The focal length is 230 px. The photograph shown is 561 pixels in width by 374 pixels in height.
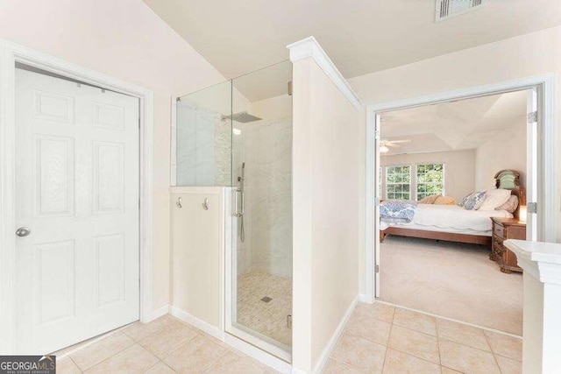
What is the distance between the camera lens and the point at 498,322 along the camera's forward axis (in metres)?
2.07

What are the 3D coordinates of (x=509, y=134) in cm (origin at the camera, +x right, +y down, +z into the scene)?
(451, -103, 452)

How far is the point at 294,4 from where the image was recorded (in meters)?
1.82

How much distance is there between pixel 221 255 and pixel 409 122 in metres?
4.87

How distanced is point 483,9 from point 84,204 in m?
3.30

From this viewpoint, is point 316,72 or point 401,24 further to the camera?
point 401,24

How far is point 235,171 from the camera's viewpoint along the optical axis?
7.09ft

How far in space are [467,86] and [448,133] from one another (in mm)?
4261

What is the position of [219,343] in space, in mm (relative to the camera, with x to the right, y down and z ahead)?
(-481, 1239, 1814)

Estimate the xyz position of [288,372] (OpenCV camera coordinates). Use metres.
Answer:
(0.05, 1.22, 1.51)

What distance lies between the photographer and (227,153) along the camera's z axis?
2.23 meters

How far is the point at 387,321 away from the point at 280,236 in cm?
124

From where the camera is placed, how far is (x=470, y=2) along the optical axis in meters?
1.59

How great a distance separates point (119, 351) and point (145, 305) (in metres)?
0.39

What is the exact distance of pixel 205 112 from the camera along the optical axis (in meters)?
2.38

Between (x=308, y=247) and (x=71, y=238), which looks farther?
(x=71, y=238)

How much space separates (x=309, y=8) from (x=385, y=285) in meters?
3.02

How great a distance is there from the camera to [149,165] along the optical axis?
6.86ft

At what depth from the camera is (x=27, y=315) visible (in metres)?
1.56

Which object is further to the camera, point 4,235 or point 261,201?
point 261,201

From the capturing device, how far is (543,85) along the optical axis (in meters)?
1.74
